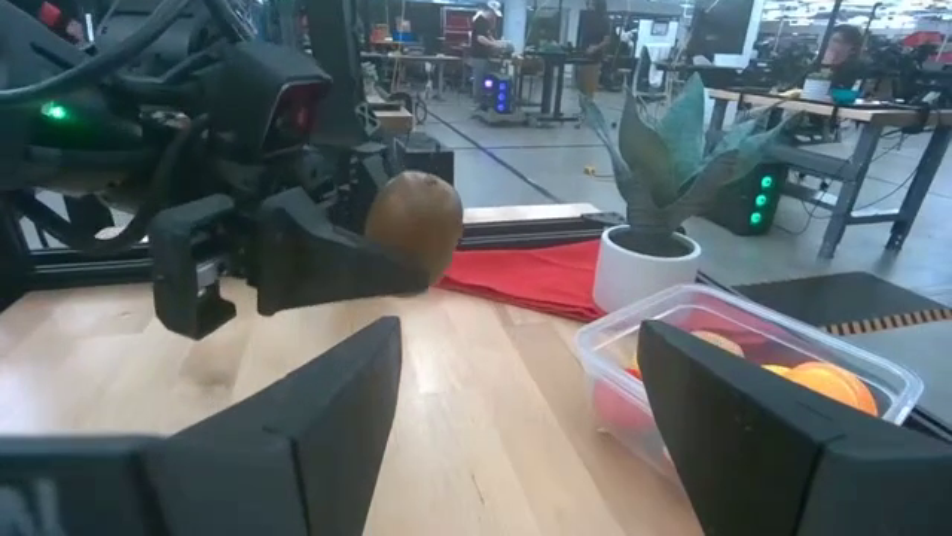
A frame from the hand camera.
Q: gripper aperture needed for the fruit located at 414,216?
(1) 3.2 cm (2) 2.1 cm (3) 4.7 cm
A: (3)
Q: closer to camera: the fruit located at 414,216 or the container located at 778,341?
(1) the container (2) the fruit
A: (2)
